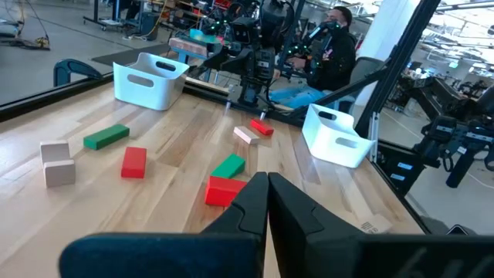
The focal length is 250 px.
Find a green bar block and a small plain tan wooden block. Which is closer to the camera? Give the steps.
Green bar block: at (98, 140), depth ≈ 39.2 cm
Small plain tan wooden block: at (244, 133), depth ≈ 57.8 cm
Comparison: 39.2 < 57.8
Answer: green bar block
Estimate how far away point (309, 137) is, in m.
0.654
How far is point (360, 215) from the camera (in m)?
0.438
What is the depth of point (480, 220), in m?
2.272
